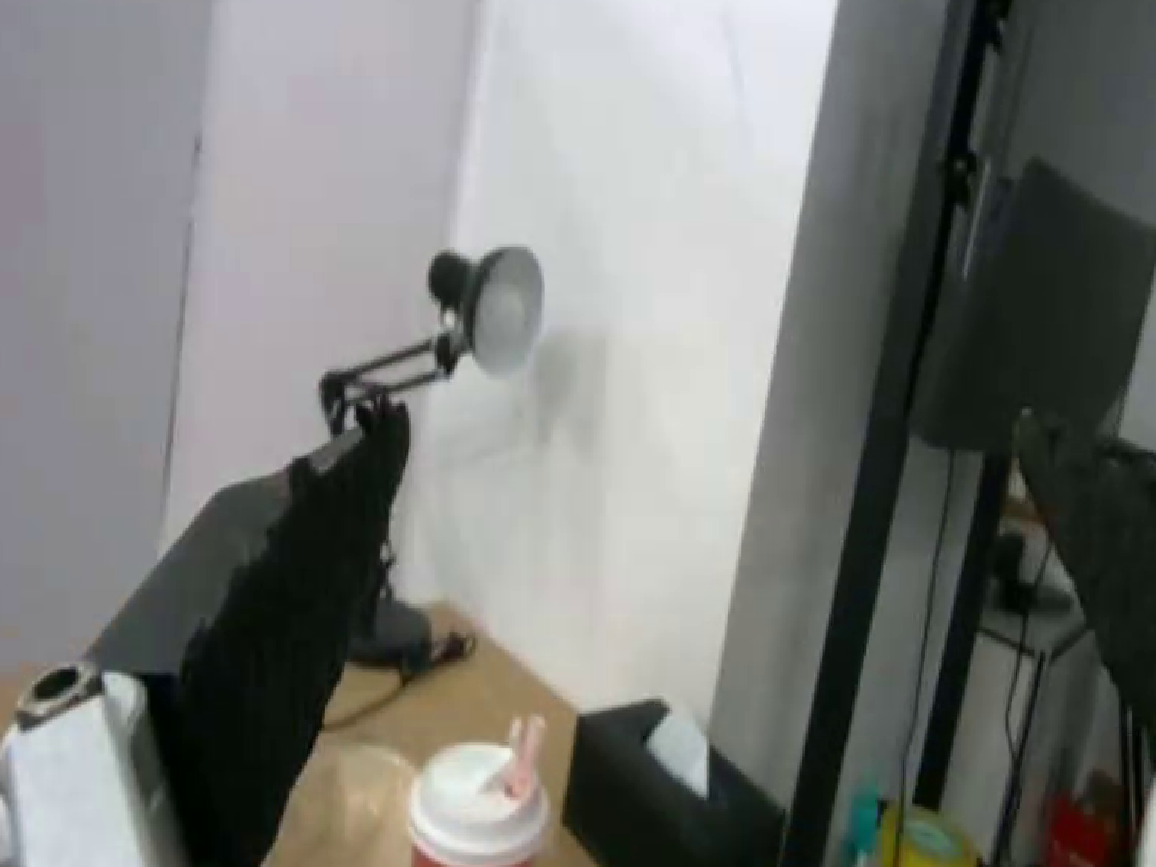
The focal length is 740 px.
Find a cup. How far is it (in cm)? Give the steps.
Pixel: (474, 837)
Opposite edges: (410, 830), (547, 827)
Apparent size = √((547 - 410)² + (830 - 827)²) = 137 px
Actual size ≈ 8.4 cm
Distance = focal length × actual size / apparent size = 740 × 8.4 / 137 = 45.4 cm
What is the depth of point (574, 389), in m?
1.09
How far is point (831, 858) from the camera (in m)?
1.05
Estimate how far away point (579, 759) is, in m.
0.79
